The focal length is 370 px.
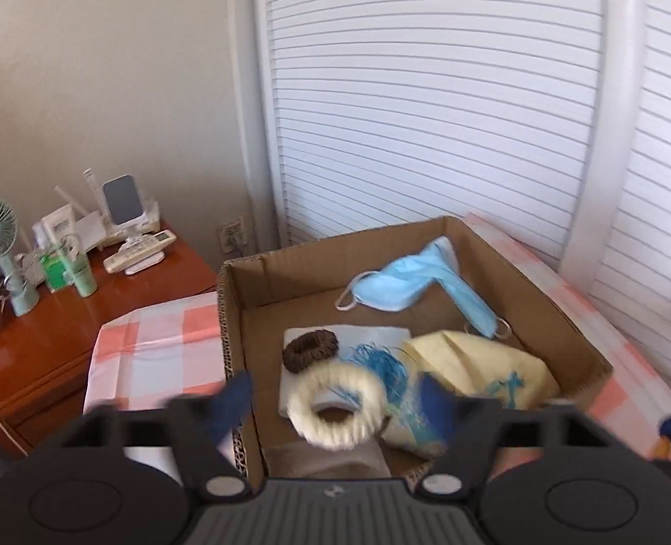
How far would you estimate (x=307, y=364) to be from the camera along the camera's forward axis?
276 millimetres

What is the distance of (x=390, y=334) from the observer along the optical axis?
32.6 centimetres

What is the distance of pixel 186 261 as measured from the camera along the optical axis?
591 millimetres

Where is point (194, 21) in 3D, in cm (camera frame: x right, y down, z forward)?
(-32.3, -58.9, 66.7)

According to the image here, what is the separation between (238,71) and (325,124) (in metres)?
0.288

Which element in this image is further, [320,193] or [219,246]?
[219,246]

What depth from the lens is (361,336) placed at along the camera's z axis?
0.323 metres

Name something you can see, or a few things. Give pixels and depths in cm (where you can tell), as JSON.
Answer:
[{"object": "wooden nightstand", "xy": [55, 349], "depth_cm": 41.7}, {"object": "cardboard box", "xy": [556, 305]}, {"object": "blue face mask", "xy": [412, 280], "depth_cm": 31.8}, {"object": "grey cloth", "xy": [332, 463], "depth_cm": 21.6}, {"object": "brown scrunchie", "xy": [310, 349], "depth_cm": 30.0}, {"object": "cream scrunchie", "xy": [335, 418]}]

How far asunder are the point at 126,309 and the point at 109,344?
0.151m

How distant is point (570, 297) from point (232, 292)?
0.386 metres

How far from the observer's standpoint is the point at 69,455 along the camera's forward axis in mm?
55

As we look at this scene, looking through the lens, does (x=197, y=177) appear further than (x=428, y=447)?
Yes

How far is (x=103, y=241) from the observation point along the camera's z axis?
2.014 feet

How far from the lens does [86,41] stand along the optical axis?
0.525m

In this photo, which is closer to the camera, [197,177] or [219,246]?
[197,177]

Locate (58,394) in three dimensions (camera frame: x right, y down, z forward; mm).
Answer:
(-390, 165, 391)

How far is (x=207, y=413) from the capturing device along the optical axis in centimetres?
8.9

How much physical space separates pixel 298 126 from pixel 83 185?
0.514 metres
